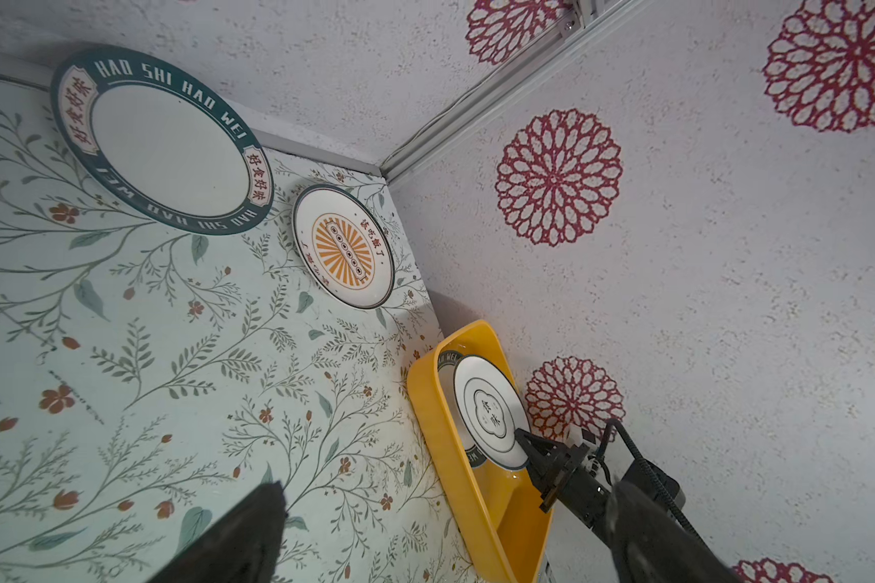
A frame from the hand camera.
Suppose two grippers wait at opposite side edges of the image. Which one, left or right, has the shorter reach to the plate @ (x=151, y=131)?
left
If the gripper shifted slightly right, as seen from its camera, would its distance to the orange sunburst become smaller or larger?
larger
